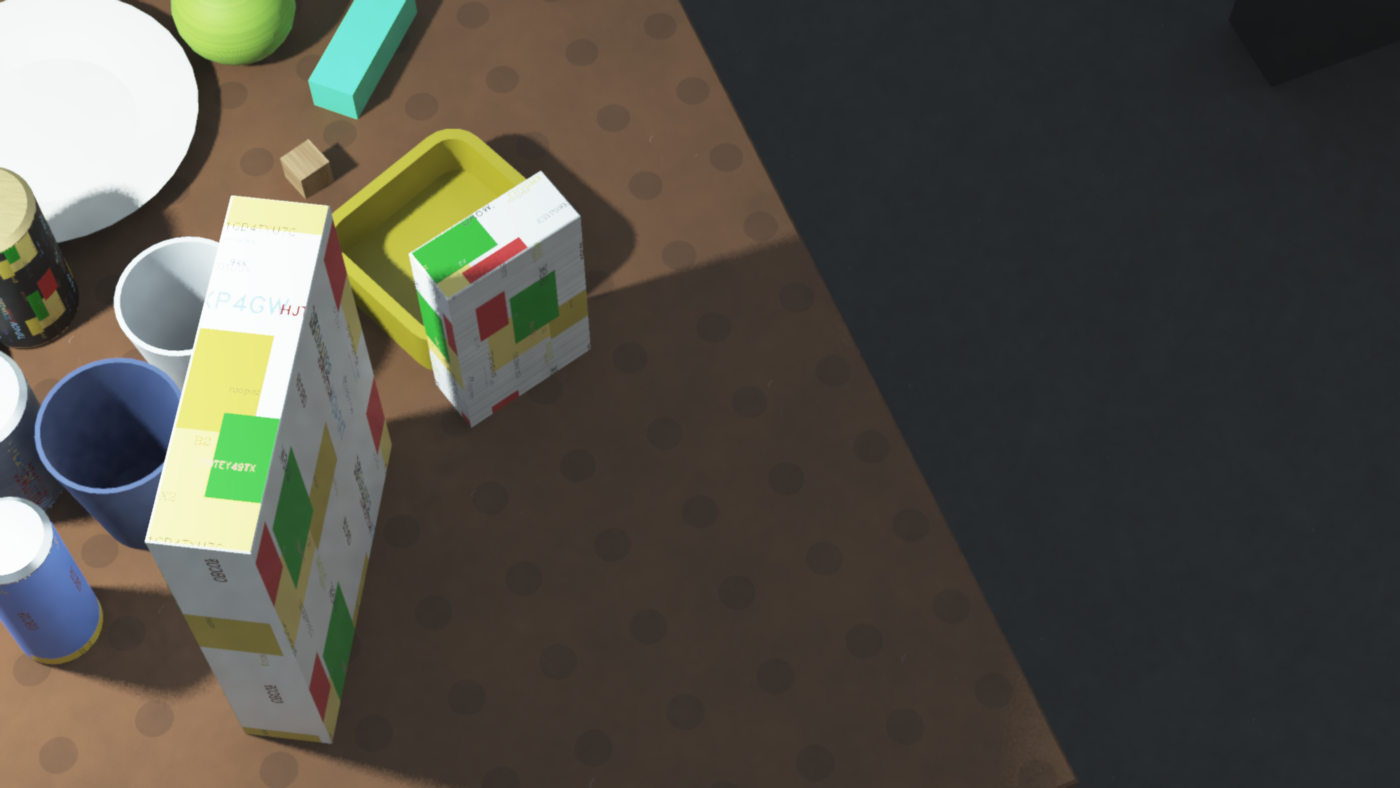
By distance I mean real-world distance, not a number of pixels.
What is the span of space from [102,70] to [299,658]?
20.91 inches

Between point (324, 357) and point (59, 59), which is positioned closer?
point (324, 357)

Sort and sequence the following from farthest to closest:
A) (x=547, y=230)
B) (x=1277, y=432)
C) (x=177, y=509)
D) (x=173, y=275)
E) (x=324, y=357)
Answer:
(x=1277, y=432), (x=173, y=275), (x=547, y=230), (x=324, y=357), (x=177, y=509)

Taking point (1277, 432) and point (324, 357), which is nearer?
point (324, 357)

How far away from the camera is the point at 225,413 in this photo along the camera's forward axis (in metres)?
1.143

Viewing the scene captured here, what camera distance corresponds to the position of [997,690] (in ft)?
4.535

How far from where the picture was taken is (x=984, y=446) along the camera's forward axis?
235.7cm

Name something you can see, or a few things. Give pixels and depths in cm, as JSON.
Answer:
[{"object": "block", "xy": [307, 169], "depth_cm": 152.1}, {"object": "can", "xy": [43, 588], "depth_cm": 129.4}]

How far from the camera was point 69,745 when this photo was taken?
136.3cm

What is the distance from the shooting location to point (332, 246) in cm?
121.7

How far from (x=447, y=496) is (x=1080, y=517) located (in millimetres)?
1038

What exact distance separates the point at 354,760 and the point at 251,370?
308 mm

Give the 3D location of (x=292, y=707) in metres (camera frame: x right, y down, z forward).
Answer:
(-0.233, 0.179, 1.312)

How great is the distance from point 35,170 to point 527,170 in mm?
330

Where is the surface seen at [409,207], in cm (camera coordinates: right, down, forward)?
(-19.4, -12.4, 153.1)

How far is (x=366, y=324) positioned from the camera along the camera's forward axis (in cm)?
149.4

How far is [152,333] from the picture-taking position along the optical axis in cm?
144.1

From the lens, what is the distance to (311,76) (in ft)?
5.079
